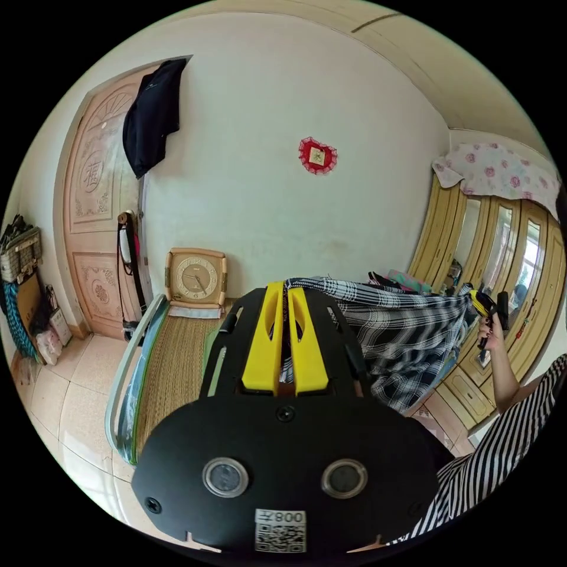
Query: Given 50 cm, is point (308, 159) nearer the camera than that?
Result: nope
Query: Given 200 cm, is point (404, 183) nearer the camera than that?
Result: yep
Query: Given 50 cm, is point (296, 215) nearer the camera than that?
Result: nope
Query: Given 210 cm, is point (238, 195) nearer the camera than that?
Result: yep
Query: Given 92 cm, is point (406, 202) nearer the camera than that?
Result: nope
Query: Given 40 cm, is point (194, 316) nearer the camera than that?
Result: nope
